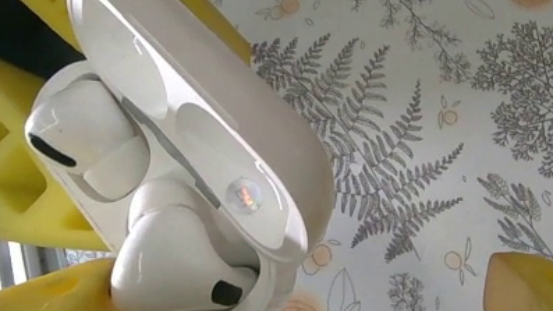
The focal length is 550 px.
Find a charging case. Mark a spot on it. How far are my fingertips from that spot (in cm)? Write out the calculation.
Where the fingertips would meet: pixel (311, 282), depth: about 9.3 cm
Charging case: pixel (181, 85), depth: about 7.9 cm
Forward = object depth - fingertip depth = 7.9 - 9.3 = -1.4 cm
Right of the fingertips: about -1.9 cm
Down from the fingertips: about -3.4 cm
Straight-line distance = sqrt(forward^2 + right^2 + down^2) = sqrt((-1.4)^2 + (-1.9)^2 + (-3.4)^2) = 4.1 cm
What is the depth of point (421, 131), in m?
0.29
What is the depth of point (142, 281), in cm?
7.9
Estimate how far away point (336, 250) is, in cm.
28.4
